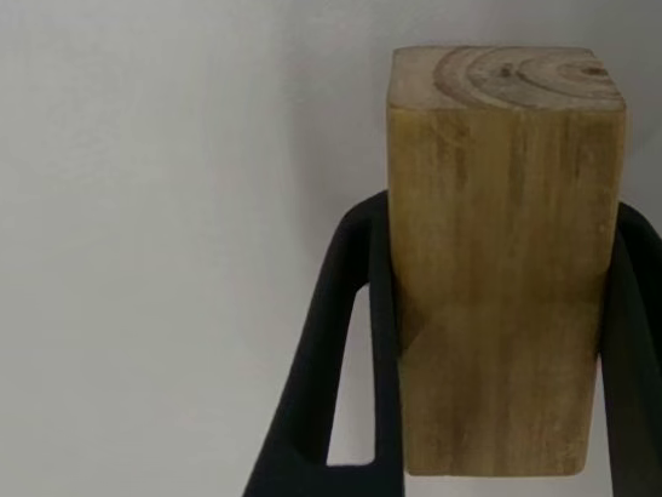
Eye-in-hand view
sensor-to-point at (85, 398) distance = 17.3 cm
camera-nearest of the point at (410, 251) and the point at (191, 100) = the point at (410, 251)
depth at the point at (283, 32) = 12.9 cm
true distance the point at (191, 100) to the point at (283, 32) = 2.1 cm
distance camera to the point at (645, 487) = 7.9 cm
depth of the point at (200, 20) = 13.2 cm
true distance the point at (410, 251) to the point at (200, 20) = 5.6 cm
